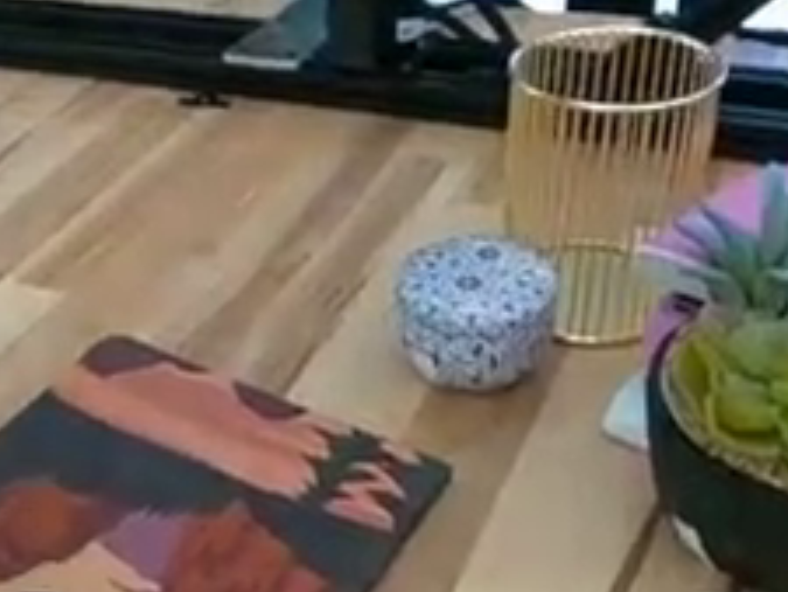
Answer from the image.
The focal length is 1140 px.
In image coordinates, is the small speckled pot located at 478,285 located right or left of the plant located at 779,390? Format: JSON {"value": "left"}
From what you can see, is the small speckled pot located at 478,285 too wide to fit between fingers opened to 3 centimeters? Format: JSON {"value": true}
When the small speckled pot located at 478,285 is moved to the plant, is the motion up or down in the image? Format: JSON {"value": "down"}
